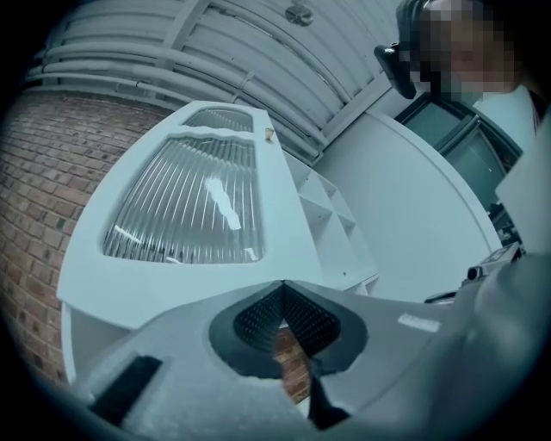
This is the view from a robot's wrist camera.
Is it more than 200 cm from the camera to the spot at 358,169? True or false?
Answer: False.
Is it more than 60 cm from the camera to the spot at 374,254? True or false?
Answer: True.
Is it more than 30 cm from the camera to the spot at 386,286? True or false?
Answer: True.
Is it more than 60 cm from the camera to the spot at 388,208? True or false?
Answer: True.
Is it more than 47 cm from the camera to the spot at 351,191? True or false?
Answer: True.
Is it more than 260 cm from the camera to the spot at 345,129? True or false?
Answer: False.
